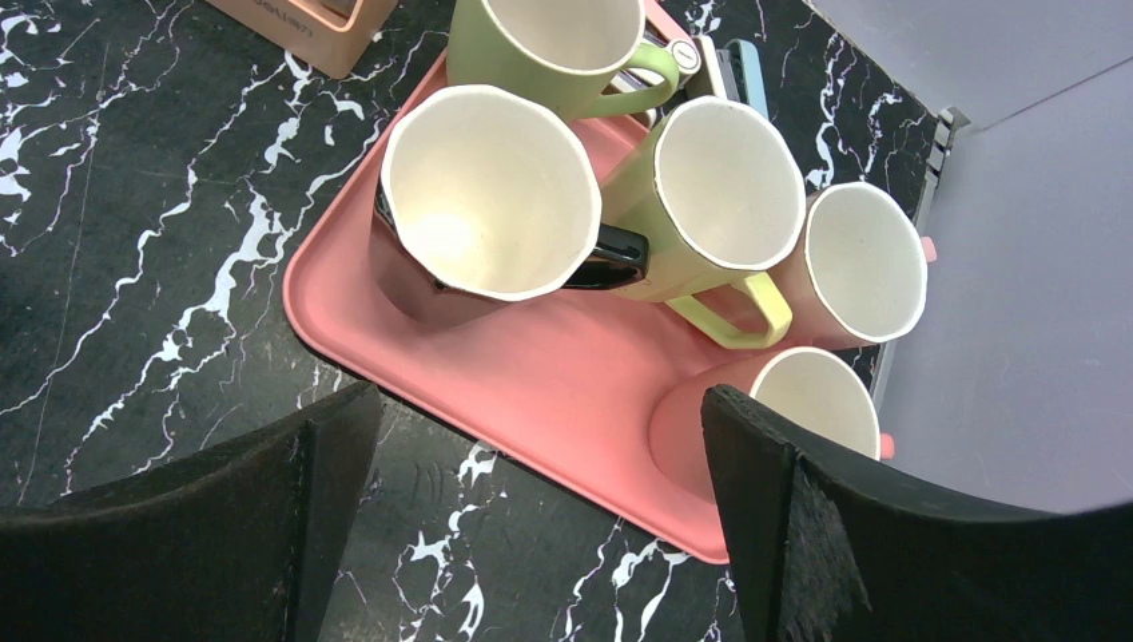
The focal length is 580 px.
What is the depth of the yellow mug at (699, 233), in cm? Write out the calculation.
Actual size ≈ 11.5 cm
Edge pixels: (688, 320), (717, 98)
Size in pixels = √((717 − 688)² + (320 − 98)²) = 224 px
Depth = focal length × actual size ÷ size in pixels = 580 × 11.5 ÷ 224 = 29.8 cm
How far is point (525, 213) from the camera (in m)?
0.263
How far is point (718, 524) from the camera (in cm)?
35.4
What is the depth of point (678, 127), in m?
0.259
